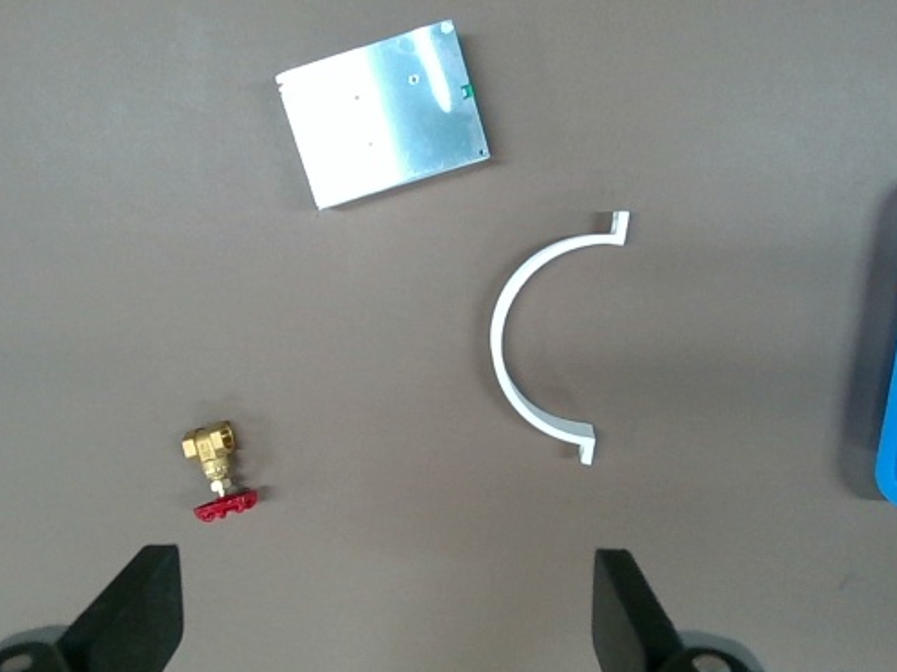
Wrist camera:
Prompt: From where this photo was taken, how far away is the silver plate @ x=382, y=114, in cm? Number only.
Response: 49.6

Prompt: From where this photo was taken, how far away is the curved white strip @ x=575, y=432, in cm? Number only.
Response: 55.3

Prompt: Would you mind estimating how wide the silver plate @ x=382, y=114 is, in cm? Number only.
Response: 12.8

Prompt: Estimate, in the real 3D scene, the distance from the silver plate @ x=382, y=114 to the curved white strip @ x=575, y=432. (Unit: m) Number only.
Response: 0.283

